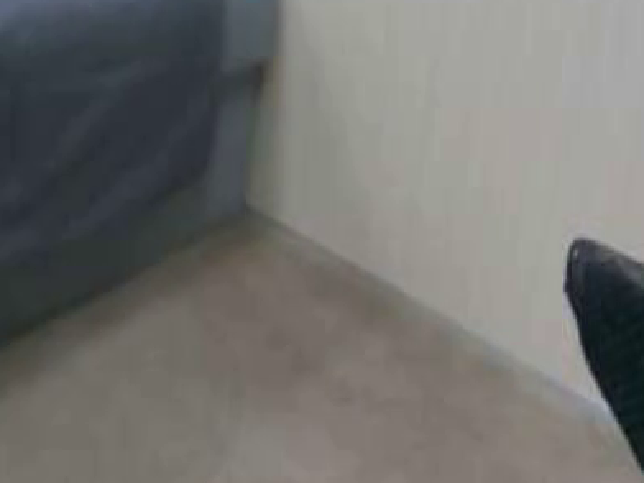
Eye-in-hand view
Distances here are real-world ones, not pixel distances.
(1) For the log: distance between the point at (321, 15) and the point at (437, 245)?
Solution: 26.9 centimetres
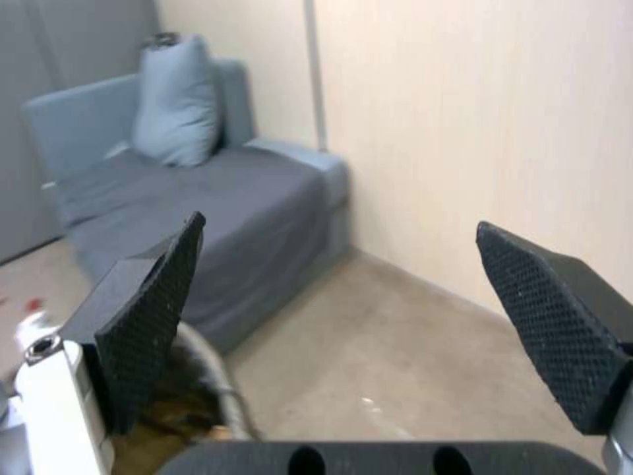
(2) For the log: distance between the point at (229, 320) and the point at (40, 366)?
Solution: 85.6 centimetres
